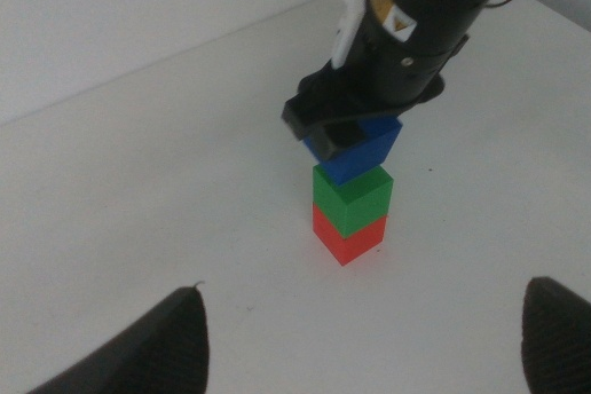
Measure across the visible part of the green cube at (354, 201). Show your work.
True span ≈ 6.8 cm
Edge pixels: (313, 201), (388, 202)
Span in the image = √((388 - 313)² + (202 - 201)²) = 75 px
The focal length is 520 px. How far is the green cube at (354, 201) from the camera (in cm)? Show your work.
Distance from the camera = focal length · true span / span in the image = 520 · 6.8 / 75 = 47.1 cm
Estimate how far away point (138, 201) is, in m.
0.550
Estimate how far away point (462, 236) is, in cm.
53.2
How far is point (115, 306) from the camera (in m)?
0.472
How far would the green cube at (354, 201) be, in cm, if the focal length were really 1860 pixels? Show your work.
Distance from the camera = focal length · true span / span in the image = 1860 · 6.8 / 75 = 168.6 cm
